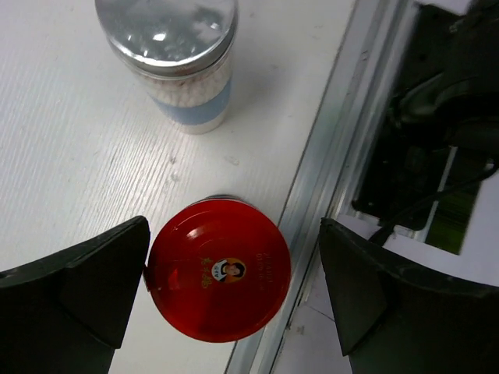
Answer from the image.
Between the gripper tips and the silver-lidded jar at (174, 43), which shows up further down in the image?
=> The gripper tips.
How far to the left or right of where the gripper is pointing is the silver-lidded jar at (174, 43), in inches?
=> 1 in left.
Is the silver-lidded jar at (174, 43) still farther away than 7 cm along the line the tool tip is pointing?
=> No
